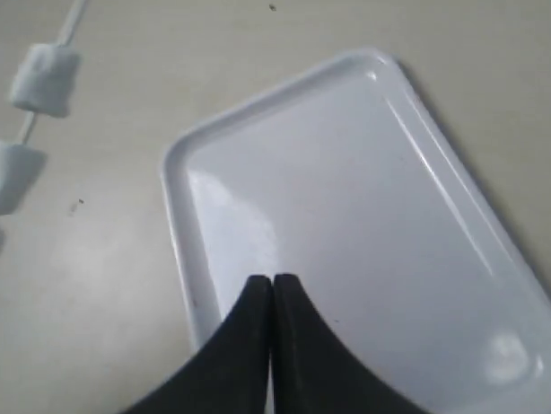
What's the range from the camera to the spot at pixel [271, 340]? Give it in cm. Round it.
Close to 10cm.
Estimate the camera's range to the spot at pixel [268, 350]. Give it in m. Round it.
The spot at pixel [268, 350] sits about 0.09m away.
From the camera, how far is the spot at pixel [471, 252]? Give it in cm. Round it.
It's 25cm away.
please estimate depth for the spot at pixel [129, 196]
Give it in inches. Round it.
Its depth is about 14in.
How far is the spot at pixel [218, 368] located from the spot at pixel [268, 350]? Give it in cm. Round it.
2cm or so.
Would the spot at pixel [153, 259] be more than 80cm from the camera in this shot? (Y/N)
N.
